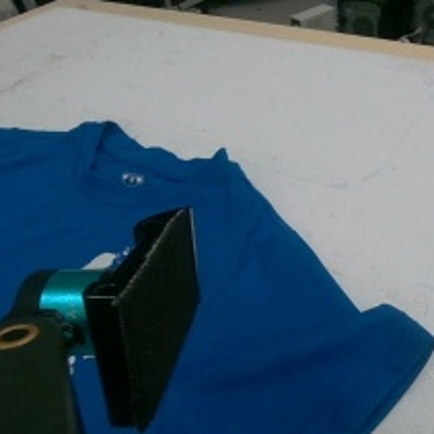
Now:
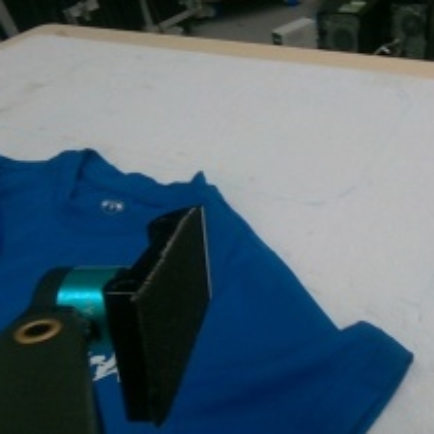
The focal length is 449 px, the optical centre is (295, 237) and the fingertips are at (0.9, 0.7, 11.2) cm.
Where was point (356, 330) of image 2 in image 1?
[379, 313]
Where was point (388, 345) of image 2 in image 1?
[411, 329]
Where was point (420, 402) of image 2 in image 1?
out of view
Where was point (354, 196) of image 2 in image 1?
[378, 180]
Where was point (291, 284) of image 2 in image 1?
[311, 265]
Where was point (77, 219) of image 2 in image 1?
[97, 190]
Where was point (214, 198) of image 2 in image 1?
[237, 175]
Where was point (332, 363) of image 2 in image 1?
[353, 345]
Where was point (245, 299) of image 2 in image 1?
[265, 277]
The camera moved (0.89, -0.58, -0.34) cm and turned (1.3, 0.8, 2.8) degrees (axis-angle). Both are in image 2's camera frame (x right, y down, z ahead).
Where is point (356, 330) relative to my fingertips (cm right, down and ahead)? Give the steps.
In image 1: (379, 313)
Lens distortion: small
Corrected for the turn = (379, 313) rotated by (-1.3, -0.8, -2.8) degrees = (377, 319)
Parallax in x = 377 - 356 = 21 px
Pixels from centre = 377 - 295 = 82 px
Depth = (focal length × move right - pixels from centre × move ahead) / parallax = (449 × 0.89 - 82 × (-0.34)) / 21 = (399.61 - (-27.88)) / 21 = 427.49 / 21 = 20.4 cm
Right of the camera = (x - centre x) × depth / focal length = (356 - 295) × 20.4 / 449 = 2.8 cm
Down from the camera = (y - centre y) × depth / focal length = (330 - 237) × 20.4 / 449 = 4.2 cm
From the fingertips = (right, down, depth) - fingertips = (2.8, 4.2, 20.4) - (0.9, 0.7, 11.2) = (1.9, 3.5, 9.2) cm
Would closing now pinch that exact spot? no
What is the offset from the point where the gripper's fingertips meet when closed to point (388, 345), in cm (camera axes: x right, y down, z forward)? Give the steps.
In image 1: (411, 329)
Lens distortion: small
Corrected for the turn = (411, 329) rotated by (-1.3, -0.8, -2.8) degrees = (409, 334)
Parallax in x = 409 - 388 = 21 px
Pixels from centre = 409 - 295 = 114 px
Depth = (focal length × move right - pixels from centre × move ahead) / parallax = (449 × 0.89 - 114 × (-0.34)) / 21 = (399.61 - (-38.76)) / 21 = 438.37 / 21 = 20.9 cm
Right of the camera = (x - centre x) × depth / focal length = (388 - 295) × 20.9 / 449 = 4.3 cm
Down from the camera = (y - centre y) × depth / focal length = (345 - 237) × 20.9 / 449 = 5.0 cm
From the fingertips = (right, down, depth) - fingertips = (4.3, 5.0, 20.9) - (0.9, 0.7, 11.2) = (3.4, 4.3, 9.7) cm
Would closing now pinch that exact spot? no
